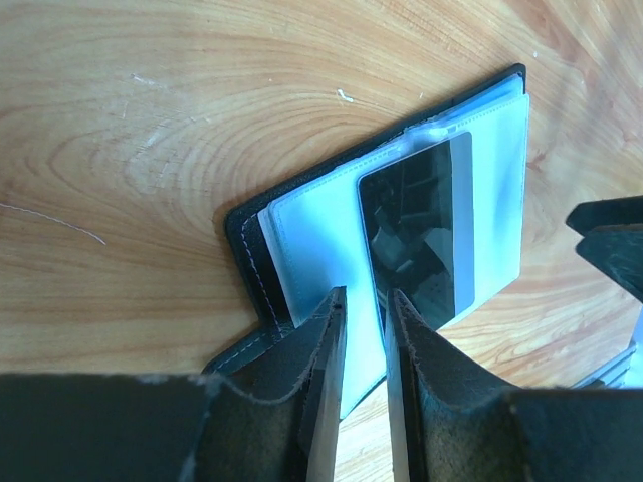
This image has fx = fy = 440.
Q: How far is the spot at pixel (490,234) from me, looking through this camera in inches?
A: 7.7 inches
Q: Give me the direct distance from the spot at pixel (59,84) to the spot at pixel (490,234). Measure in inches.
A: 6.6 inches
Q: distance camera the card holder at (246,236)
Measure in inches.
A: 4.8 inches
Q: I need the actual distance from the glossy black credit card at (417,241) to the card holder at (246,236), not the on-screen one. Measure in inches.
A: 2.8 inches
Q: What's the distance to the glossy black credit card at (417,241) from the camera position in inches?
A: 6.5 inches
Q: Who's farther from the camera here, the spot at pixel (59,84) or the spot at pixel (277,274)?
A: the spot at pixel (277,274)
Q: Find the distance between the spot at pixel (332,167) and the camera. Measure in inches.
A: 5.4 inches
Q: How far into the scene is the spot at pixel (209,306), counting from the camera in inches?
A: 5.0 inches
